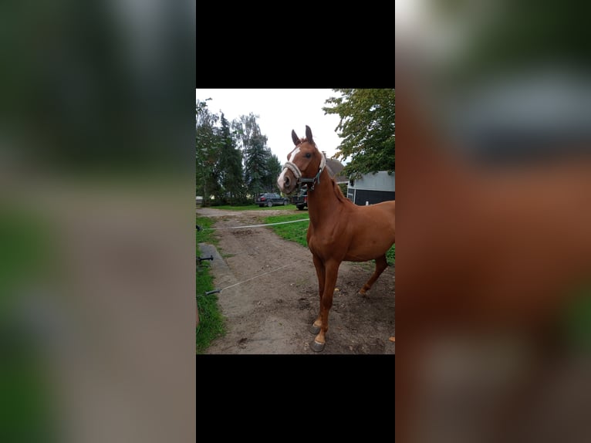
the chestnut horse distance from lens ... 2.11 metres
